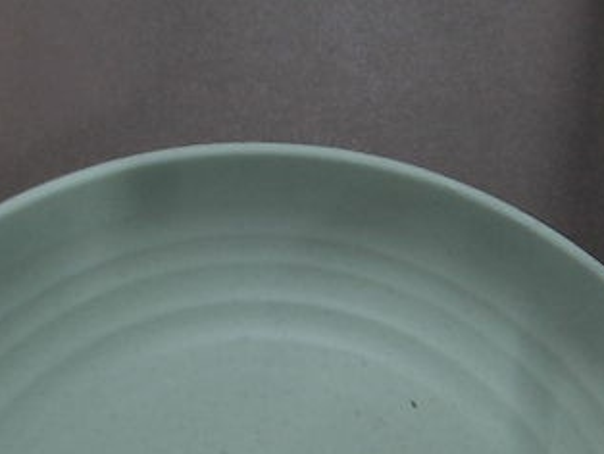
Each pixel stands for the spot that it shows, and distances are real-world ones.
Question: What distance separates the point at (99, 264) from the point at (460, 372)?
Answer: 8.5 cm

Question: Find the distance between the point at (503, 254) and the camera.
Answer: 19.6 cm

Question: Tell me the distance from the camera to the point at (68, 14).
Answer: 21.6 cm

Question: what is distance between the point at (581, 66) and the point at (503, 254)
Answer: 5.8 cm

